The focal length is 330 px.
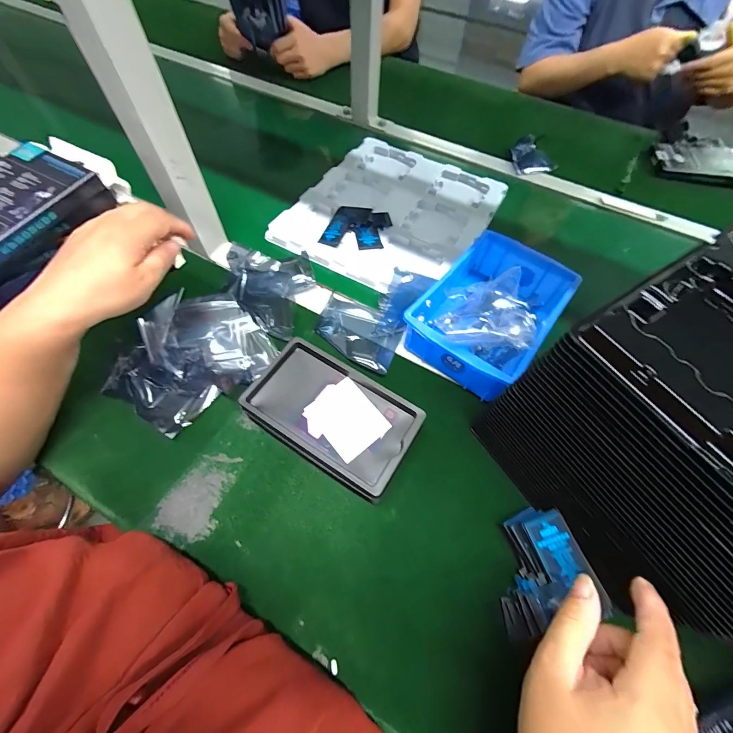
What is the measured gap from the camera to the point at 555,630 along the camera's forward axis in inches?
7.76

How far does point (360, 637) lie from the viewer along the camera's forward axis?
264mm

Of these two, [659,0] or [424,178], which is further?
[659,0]

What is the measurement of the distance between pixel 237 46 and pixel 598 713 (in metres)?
1.18

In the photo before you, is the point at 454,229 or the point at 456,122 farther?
the point at 456,122

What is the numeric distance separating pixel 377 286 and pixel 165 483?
1.097 ft

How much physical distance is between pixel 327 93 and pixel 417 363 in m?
0.80

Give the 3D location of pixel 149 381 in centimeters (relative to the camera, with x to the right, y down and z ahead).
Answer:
(-24.4, 1.7, 36.8)

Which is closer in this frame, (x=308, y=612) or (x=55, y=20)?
(x=308, y=612)

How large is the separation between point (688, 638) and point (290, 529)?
0.37 m

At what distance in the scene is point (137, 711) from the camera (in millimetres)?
165

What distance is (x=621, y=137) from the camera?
713 mm

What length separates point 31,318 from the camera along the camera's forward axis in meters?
0.24

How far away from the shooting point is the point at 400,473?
329 mm

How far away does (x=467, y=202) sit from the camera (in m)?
0.56

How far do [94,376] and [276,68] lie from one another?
818mm

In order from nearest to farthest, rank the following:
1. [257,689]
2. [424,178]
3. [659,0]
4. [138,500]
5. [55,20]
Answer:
[257,689], [138,500], [424,178], [659,0], [55,20]

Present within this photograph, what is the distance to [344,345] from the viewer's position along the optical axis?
1.319 feet

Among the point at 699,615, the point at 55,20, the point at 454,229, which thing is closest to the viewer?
the point at 699,615

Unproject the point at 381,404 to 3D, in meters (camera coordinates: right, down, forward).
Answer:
(0.015, 0.038, 0.334)

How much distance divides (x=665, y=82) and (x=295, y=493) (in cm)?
115.6

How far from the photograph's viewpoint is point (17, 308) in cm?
24.5

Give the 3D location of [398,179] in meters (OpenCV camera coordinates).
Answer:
(0.056, -0.328, 0.572)
